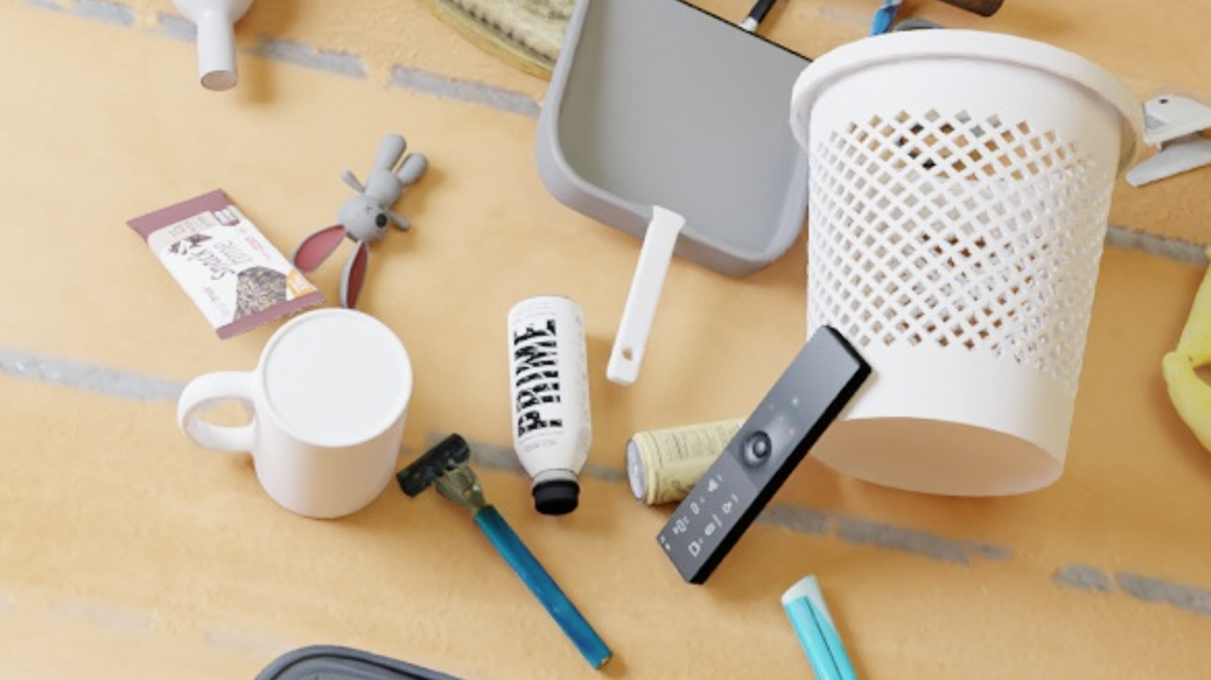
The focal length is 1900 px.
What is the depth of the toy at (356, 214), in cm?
104.7
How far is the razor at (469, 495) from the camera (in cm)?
96.9
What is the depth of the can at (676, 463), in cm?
100.9
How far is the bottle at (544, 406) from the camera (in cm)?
100.5
